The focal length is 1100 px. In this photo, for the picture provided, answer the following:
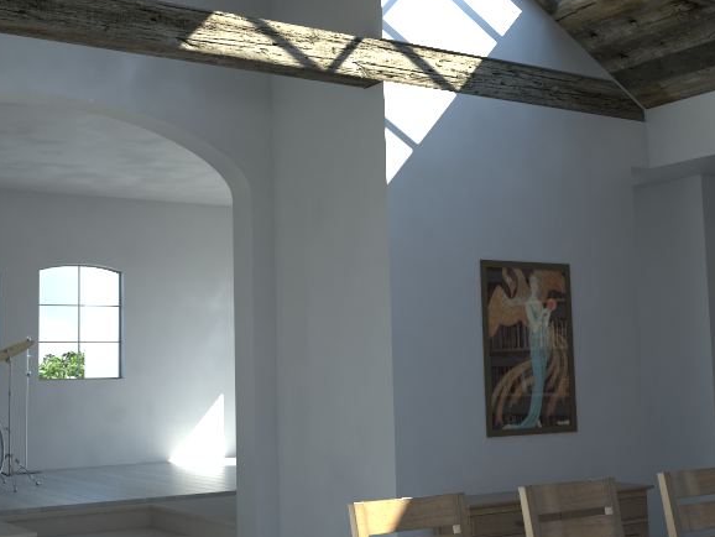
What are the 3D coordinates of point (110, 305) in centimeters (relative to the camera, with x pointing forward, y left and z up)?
(1210, 274, -40)

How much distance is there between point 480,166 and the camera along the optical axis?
6.64m

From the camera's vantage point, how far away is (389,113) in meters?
6.28

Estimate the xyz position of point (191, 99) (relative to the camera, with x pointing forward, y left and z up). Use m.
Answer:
(6.99, 1.07, 1.08)

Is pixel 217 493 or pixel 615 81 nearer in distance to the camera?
pixel 615 81

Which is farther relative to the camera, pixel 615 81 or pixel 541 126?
pixel 615 81

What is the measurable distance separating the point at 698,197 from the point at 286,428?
3341 millimetres

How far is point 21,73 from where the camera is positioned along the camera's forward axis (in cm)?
637

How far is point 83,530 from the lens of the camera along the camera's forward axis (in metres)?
7.99

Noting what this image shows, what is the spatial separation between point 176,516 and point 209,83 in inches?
124

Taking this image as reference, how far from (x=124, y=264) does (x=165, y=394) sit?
5.01 feet

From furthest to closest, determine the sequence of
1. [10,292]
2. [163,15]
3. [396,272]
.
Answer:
[10,292] > [396,272] > [163,15]

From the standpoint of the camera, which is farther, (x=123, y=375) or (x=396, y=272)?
(x=123, y=375)

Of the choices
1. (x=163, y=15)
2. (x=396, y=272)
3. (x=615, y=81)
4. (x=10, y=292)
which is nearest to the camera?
(x=163, y=15)

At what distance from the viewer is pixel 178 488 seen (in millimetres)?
9175

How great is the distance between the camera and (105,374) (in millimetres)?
11997

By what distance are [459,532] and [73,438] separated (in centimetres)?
859

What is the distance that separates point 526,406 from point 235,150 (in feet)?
8.10

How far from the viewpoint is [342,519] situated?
255 inches

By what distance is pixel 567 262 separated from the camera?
22.9 feet

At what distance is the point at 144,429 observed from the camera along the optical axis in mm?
12081

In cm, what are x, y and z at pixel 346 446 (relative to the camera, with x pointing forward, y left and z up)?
(647, 6, -104)

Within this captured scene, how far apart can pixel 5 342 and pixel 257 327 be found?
516 cm
